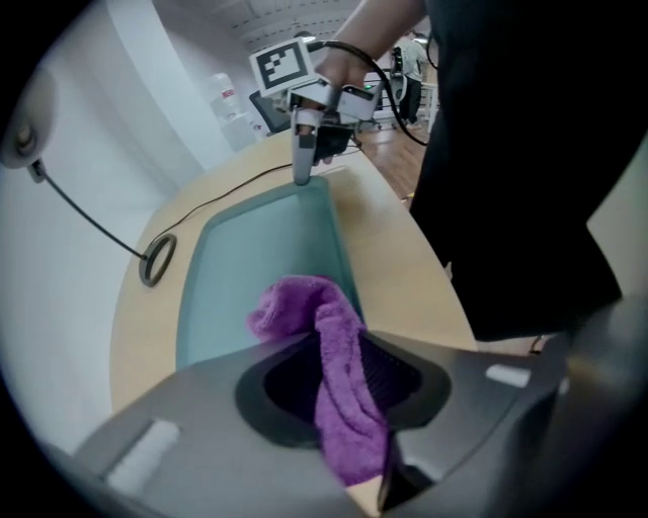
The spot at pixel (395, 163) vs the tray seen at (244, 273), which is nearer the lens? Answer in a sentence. Between the spot at pixel (395, 163) and the tray seen at (244, 273), the lens is nearest to the tray seen at (244, 273).
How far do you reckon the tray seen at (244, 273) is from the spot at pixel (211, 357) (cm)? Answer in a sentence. The distance of the tray seen at (244, 273) from the spot at pixel (211, 357) is about 11.1 cm.
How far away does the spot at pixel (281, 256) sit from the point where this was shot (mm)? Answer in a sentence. The distance between the lens and the spot at pixel (281, 256) is 176 mm.
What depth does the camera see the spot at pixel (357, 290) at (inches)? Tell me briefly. The depth of the spot at pixel (357, 290) is 5.4 in.
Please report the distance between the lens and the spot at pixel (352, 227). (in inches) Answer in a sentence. The spot at pixel (352, 227) appears at a camera distance of 6.9 in.
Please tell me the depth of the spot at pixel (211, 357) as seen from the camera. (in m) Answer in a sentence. From the viewpoint of this photo, the spot at pixel (211, 357) is 0.132 m away.
